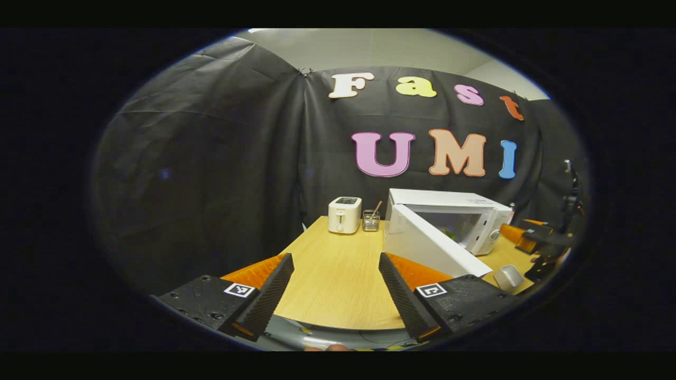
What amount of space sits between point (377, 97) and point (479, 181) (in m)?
0.74

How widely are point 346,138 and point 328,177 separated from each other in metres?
0.26

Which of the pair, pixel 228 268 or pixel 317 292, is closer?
pixel 317 292

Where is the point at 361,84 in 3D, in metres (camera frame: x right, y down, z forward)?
(0.119, -0.681, 0.732)

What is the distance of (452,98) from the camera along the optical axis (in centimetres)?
62.8

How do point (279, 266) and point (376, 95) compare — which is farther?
point (376, 95)

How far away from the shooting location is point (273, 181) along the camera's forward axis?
0.77 meters

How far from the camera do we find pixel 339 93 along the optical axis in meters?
0.78

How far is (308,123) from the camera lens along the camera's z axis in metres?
0.87

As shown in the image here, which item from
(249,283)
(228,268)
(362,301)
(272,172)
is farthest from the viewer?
(272,172)

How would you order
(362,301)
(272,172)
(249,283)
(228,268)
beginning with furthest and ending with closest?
(272,172) > (228,268) > (362,301) > (249,283)

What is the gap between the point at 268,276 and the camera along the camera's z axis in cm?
9.6

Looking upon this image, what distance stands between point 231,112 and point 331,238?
73.2 centimetres

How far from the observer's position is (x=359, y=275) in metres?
0.45

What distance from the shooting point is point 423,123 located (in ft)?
2.31

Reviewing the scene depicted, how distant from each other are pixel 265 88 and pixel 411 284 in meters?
0.91

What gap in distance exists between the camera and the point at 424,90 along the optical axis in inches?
25.32

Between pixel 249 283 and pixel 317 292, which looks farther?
pixel 317 292

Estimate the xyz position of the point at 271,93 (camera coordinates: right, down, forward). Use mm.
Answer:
(-337, -566, 637)

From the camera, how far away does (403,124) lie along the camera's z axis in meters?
0.74

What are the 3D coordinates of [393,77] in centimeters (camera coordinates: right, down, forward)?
(29.2, -71.8, 66.9)

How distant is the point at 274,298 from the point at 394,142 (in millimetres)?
845

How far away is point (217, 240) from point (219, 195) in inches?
7.92
